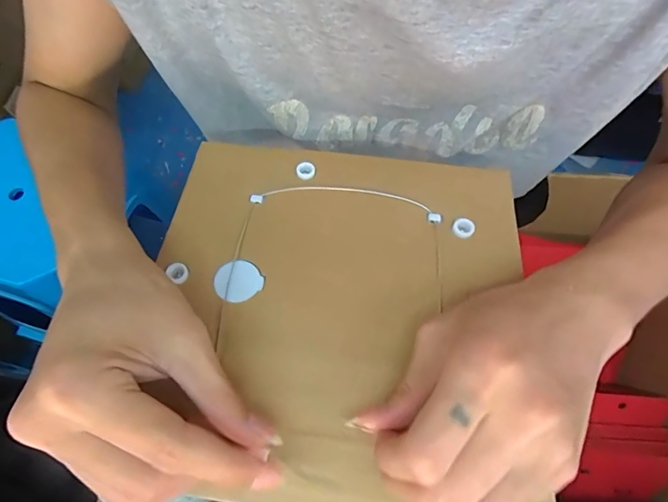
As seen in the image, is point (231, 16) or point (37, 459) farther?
point (37, 459)

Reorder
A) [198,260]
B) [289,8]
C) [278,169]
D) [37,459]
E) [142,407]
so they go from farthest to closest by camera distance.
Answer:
[37,459], [278,169], [198,260], [289,8], [142,407]

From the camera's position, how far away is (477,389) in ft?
0.488

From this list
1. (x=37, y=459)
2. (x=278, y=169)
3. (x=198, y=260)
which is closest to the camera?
(x=198, y=260)

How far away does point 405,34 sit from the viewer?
0.194 m

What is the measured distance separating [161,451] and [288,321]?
0.100 m

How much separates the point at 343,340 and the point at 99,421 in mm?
124

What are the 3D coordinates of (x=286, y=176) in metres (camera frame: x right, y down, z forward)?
(-0.034, -0.051, 0.280)

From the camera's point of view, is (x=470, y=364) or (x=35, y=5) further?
(x=35, y=5)

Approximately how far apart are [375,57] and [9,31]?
3.500ft

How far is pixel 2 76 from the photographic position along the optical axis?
0.868 m

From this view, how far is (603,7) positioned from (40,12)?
12.88 inches

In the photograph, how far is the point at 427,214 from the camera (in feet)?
0.884

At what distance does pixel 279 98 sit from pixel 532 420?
8.92 inches

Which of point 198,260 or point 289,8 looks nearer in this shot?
point 289,8

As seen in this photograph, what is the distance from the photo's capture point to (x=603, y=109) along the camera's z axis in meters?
0.250

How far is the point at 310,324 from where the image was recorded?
8.94 inches

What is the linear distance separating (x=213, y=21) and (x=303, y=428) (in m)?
0.215

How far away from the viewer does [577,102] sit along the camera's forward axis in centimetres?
25.5

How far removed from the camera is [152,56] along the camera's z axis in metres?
0.244

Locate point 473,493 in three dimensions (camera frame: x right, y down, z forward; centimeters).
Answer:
(4.8, 8.6, 14.6)

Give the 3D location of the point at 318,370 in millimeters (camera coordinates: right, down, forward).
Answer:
(-9, 64, 214)

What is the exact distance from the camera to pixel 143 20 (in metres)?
0.223
